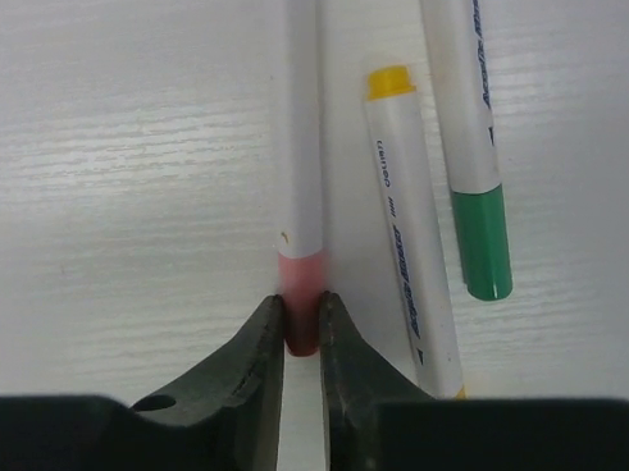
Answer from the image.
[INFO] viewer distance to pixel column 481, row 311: 14.6 cm.
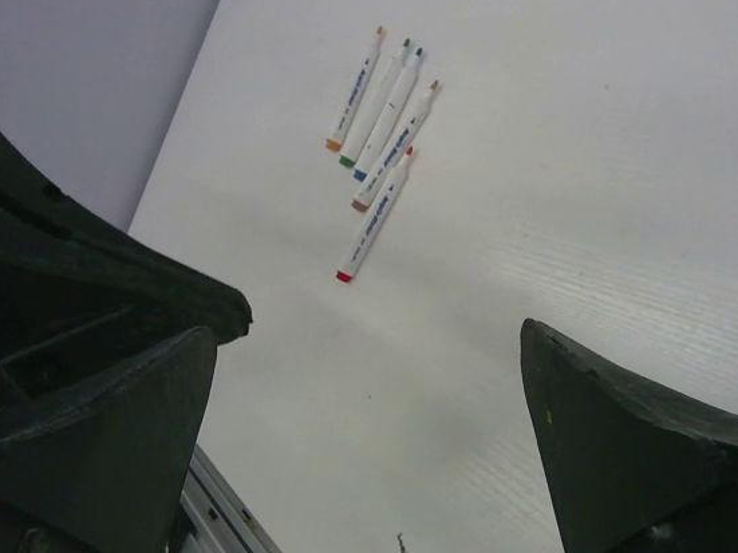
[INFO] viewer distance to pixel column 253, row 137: 55.1 cm.
